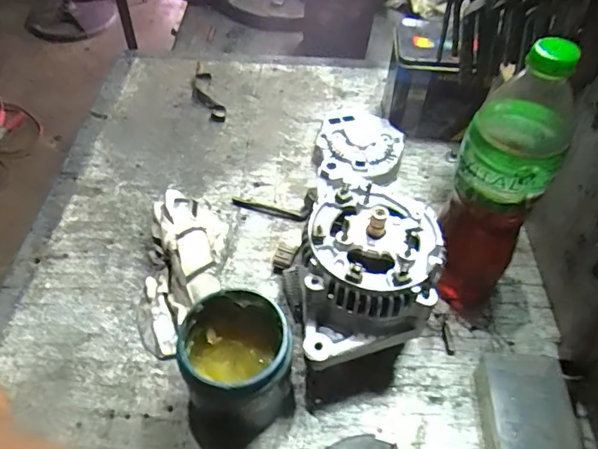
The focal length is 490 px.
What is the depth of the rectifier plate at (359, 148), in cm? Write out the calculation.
Edge pixels: (317, 132), (402, 157)
Physical span ≈ 11.6 cm
Apparent span = √((402 − 317)² + (157 − 132)²) = 89 px
Depth = focal length × physical span / apparent span = 490 × 11.6 / 89 = 63.9 cm
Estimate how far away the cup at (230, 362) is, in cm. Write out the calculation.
Edge pixels: (241, 288), (241, 425)
Physical span ≈ 11.6 cm
Apparent span = 425 − 288 = 137 px
Depth = focal length × physical span / apparent span = 490 × 11.6 / 137 = 41.5 cm
